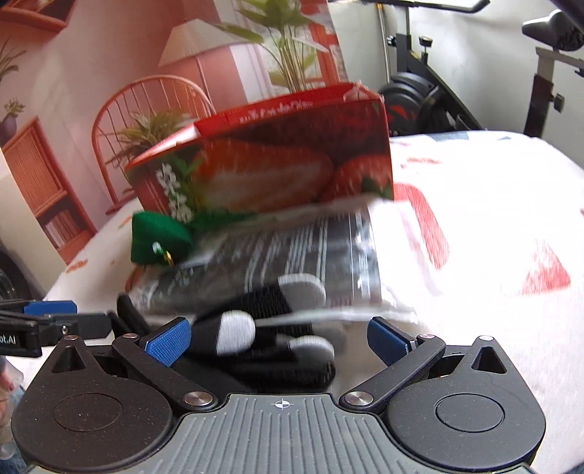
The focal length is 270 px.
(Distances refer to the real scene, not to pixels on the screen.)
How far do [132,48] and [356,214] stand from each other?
2.758 feet

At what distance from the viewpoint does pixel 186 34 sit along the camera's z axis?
589mm

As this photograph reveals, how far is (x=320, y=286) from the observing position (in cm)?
17.4

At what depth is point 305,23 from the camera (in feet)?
2.197

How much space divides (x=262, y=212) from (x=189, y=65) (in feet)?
2.252

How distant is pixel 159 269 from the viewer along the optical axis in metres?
0.266

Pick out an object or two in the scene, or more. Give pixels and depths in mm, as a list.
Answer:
- green stuffed toy (157, 237): 241 mm
- plastic-wrapped dark textile pack (292, 258): 210 mm

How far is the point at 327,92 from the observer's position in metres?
0.393

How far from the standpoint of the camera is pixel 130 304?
0.210 metres

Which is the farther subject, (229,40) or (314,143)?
(229,40)

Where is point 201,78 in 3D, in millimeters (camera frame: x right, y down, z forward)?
(-241, -544, 691)

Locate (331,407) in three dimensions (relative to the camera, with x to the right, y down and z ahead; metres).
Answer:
(0.012, 0.035, 0.055)

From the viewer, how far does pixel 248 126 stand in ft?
0.796

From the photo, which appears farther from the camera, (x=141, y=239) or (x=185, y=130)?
(x=185, y=130)

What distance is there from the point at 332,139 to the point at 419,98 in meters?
0.912

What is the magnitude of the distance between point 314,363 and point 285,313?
4.8 cm

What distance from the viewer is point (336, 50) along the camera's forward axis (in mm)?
754

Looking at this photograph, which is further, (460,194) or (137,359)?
(460,194)
